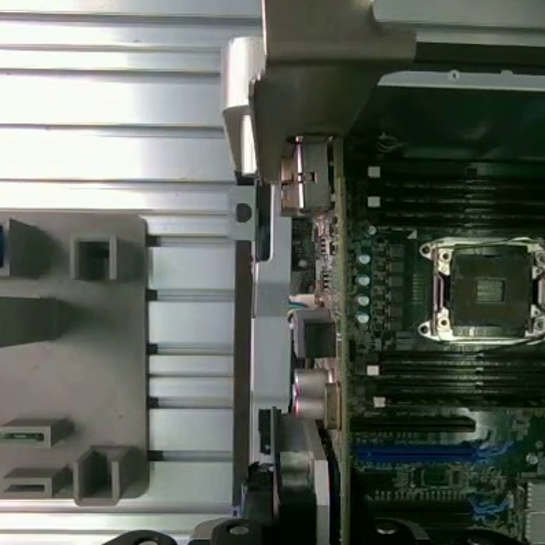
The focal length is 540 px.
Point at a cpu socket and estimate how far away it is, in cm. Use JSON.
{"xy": [490, 280], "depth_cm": 37.9}
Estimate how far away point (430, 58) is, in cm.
22.7
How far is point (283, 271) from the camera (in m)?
0.244
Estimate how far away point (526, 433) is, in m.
0.385
